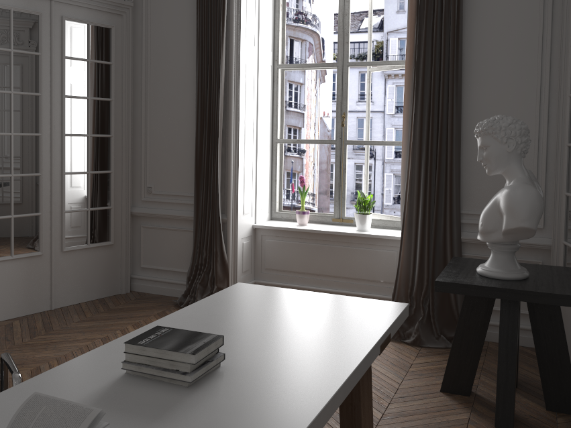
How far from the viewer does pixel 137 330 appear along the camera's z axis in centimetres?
237

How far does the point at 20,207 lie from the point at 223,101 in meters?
1.92

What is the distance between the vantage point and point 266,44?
5.61 m

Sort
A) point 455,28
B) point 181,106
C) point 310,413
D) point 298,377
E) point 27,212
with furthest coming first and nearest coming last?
point 181,106 → point 27,212 → point 455,28 → point 298,377 → point 310,413

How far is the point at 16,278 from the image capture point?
493cm

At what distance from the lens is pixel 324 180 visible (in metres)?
8.62

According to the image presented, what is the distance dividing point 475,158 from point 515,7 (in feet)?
3.77

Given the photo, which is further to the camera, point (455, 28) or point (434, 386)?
point (455, 28)

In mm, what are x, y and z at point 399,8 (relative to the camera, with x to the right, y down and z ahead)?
(1585, -2853, 8026)

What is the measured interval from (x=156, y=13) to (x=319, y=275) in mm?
2891

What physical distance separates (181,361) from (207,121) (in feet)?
12.0

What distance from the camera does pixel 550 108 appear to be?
4.24m

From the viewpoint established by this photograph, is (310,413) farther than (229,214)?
No

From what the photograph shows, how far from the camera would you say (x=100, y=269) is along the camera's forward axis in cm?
555

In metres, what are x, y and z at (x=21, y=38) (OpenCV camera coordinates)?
(-2.13, -1.42, 4.73)

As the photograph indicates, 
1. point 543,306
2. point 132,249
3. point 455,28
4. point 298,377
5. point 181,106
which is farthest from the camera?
point 132,249

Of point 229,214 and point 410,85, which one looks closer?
point 410,85

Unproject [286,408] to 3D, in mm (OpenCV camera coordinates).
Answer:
(2, 547, 1726)

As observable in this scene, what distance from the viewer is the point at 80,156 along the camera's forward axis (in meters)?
5.25

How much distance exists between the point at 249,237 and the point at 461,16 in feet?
8.82

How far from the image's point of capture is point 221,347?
2.20 m

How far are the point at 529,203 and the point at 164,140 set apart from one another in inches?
139

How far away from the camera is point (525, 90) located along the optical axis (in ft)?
14.1
